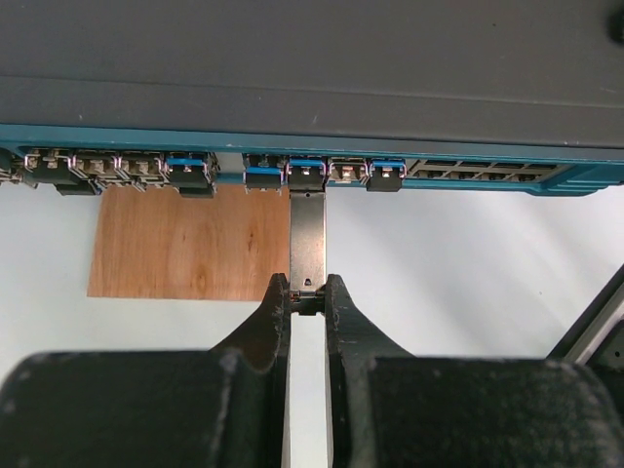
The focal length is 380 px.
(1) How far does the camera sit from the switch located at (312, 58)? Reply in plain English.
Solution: In camera coordinates, the switch located at (312, 58) has a depth of 12.9 centimeters.
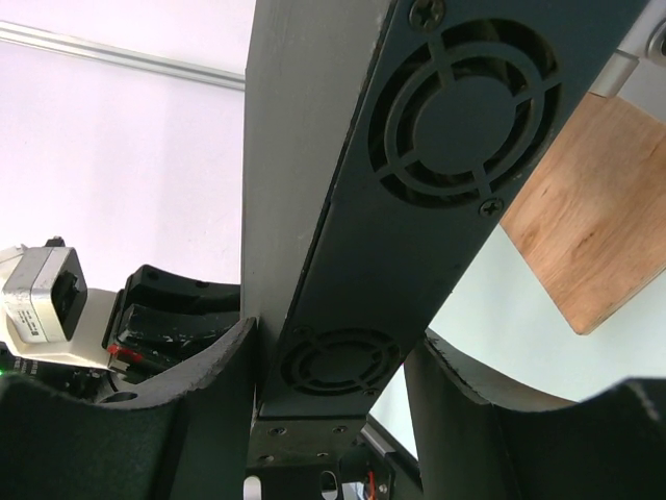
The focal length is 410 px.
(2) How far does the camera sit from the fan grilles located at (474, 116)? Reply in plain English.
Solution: In camera coordinates, the fan grilles located at (474, 116) has a depth of 7.3 centimeters.
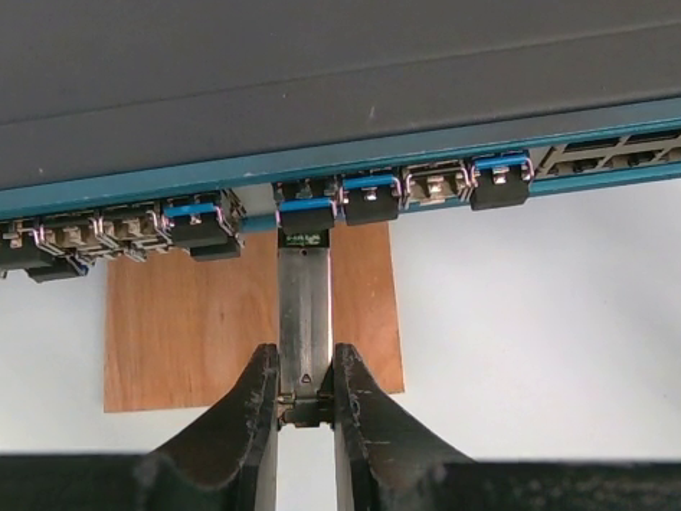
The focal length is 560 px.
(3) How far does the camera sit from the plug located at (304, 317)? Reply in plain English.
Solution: In camera coordinates, the plug located at (304, 317) has a depth of 14.2 centimeters.
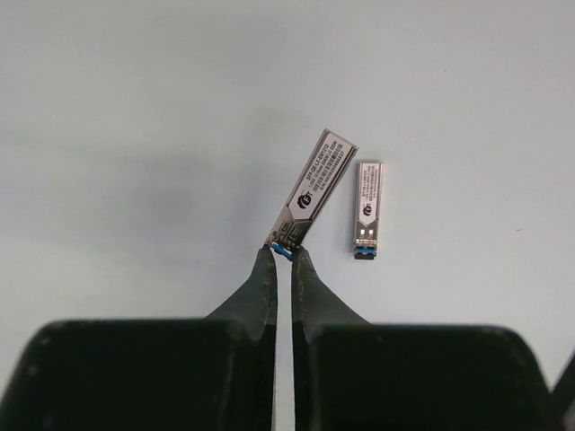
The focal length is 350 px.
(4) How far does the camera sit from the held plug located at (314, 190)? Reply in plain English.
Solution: In camera coordinates, the held plug located at (314, 190) has a depth of 13.0 centimeters.
